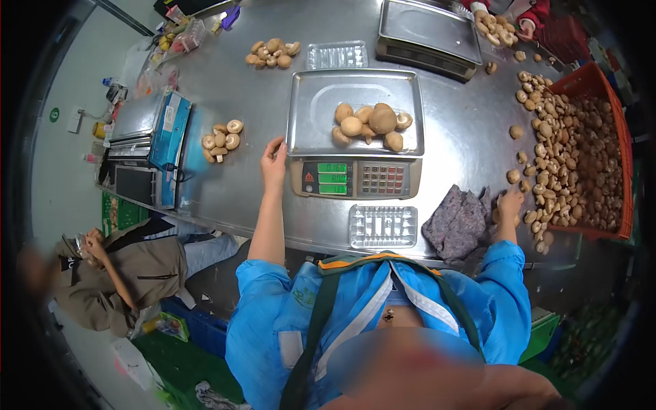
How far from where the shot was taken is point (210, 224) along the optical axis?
0.609m

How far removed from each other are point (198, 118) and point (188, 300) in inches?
74.86

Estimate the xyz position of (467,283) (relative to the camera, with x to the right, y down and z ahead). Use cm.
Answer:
(19.1, 12.4, 24.2)

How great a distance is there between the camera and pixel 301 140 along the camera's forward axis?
495mm

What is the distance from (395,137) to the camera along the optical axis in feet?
1.407

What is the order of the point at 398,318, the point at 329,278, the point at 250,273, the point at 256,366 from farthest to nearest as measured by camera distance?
the point at 250,273
the point at 329,278
the point at 398,318
the point at 256,366

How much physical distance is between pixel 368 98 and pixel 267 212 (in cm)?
36.3

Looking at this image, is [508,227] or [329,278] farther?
[508,227]

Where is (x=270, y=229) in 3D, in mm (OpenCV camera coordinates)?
(-135, 64, 423)

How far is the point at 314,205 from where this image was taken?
599 mm

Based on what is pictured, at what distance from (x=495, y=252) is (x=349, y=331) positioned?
0.404 m

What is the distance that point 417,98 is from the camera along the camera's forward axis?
1.489 feet

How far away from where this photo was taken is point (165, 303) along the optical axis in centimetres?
145.9

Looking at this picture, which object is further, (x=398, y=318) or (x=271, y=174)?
(x=271, y=174)

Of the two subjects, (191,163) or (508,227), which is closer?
(508,227)

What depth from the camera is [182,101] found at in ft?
1.947

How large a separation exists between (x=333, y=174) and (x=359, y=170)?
0.068 meters

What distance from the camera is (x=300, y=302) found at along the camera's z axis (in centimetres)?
22.6

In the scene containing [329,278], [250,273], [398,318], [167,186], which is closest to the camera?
[398,318]

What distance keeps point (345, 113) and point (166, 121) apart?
25.31 inches

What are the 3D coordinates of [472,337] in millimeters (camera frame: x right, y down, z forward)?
(157, 159, 162)

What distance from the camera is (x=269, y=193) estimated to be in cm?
42.1

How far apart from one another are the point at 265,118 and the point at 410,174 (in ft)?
1.589
